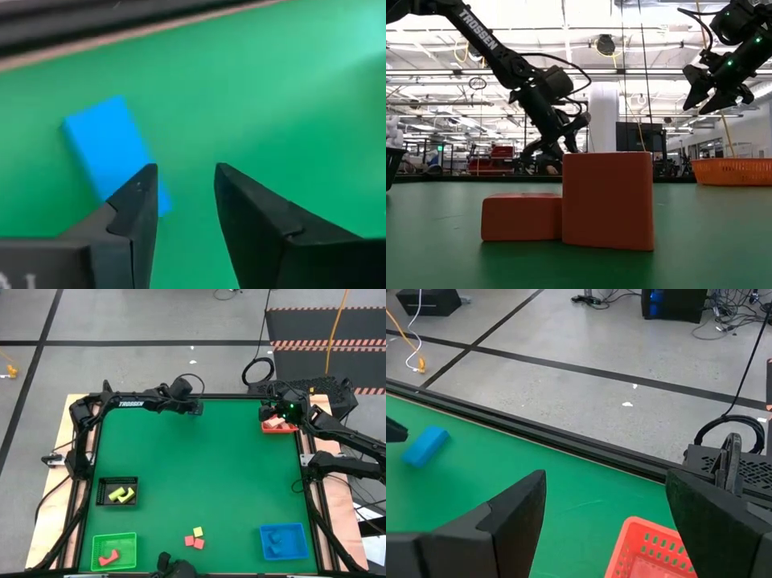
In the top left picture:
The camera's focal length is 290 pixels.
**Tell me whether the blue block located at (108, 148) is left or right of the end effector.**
left

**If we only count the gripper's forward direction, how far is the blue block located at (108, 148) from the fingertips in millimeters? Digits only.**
22

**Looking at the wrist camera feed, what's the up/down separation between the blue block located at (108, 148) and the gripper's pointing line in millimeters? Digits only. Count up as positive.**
4

